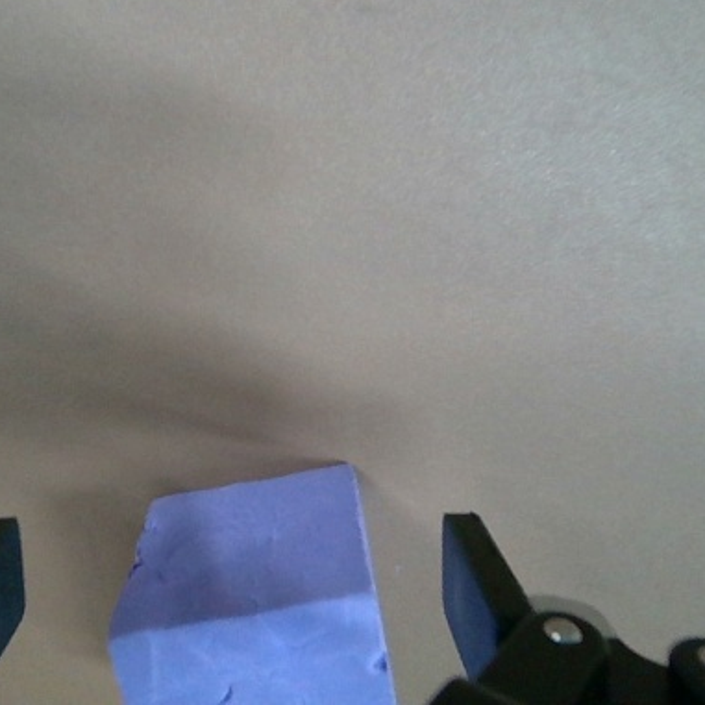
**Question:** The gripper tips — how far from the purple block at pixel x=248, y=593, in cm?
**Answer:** Around 1.5 centimetres, I'd say.

